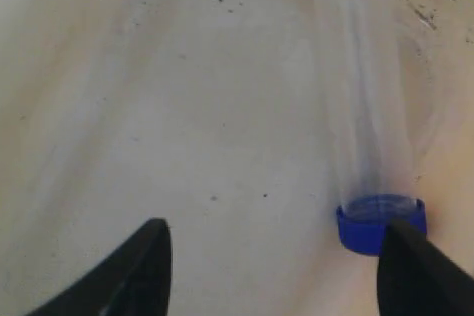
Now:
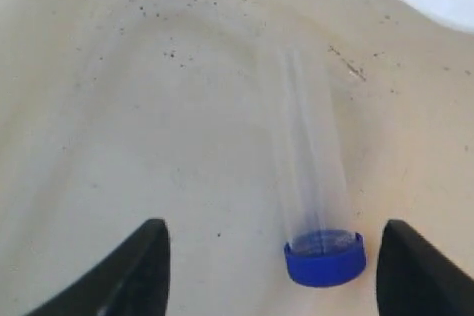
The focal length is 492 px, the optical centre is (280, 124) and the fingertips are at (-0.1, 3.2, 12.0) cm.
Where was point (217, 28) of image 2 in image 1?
out of view
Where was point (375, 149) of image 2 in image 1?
[443, 107]
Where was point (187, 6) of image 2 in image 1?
out of view
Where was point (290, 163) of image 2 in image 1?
[347, 120]
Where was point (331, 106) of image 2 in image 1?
[395, 58]
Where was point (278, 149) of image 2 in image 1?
[334, 105]
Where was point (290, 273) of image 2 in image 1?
[342, 239]
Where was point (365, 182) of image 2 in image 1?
[430, 143]
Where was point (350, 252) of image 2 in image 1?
[411, 220]
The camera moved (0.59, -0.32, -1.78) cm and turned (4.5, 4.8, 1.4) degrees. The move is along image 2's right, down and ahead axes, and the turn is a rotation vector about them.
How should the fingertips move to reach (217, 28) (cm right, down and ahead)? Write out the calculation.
Same point in image 1: out of view, so can't triangulate
Depth ≈ 21.2 cm
Right of the camera = (x − centre x) × depth ÷ focal length = (217 − 280) × 21.2 ÷ 492 = -2.7 cm
Down from the camera = (y − centre y) × depth ÷ focal length = (28 − 124) × 21.2 ÷ 492 = -4.1 cm
From the fingertips = (right, down, depth) − fingertips = (-2.7, -4.1, 21.2) − (-0.1, 3.2, 12.0) = (-2.6, -7.3, 9.2) cm
Would the fingertips close on that exact spot? no
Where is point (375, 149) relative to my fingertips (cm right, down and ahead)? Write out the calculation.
Same point in image 1: (443, 107)
Lens distortion: small
Corrected for the turn = (443, 107) rotated by (-4.5, -4.8, -1.4) degrees = (398, 142)
Parallax in x = 398 − 375 = 23 px
Pixels from centre = 398 − 280 = 118 px
Depth = (focal length × move right − pixels from centre × move ahead) ÷ parallax = (492 × 0.59 − 118 × (-1.78)) ÷ 23 = (290.28 − (-210.04)) ÷ 23 = 500.32 ÷ 23 = 21.8 cm
Right of the camera = (x − centre x) × depth ÷ focal length = (375 − 280) × 21.8 ÷ 492 = 4.2 cm
Down from the camera = (y − centre y) × depth ÷ focal length = (149 − 124) × 21.8 ÷ 492 = 1.1 cm
From the fingertips = (right, down, depth) − fingertips = (4.2, 1.1, 21.8) − (-0.1, 3.2, 12.0) = (4.3, -2.1, 9.8) cm
Would the fingertips close on that exact spot? no
